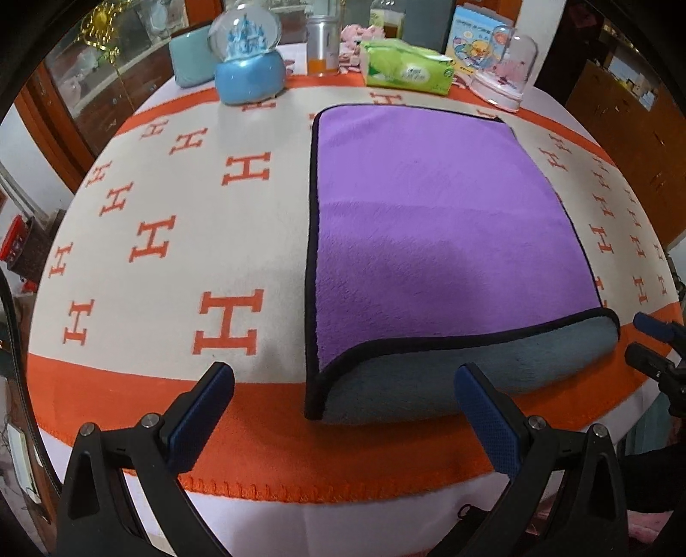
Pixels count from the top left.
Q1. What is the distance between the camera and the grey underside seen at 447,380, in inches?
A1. 5.5

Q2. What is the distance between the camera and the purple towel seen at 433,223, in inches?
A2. 7.7

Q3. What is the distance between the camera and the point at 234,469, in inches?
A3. 4.9

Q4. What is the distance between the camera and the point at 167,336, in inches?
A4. 6.2

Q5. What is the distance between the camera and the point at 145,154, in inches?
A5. 9.6

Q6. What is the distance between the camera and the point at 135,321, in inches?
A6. 6.3

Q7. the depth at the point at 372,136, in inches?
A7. 9.4

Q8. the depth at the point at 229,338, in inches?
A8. 6.3

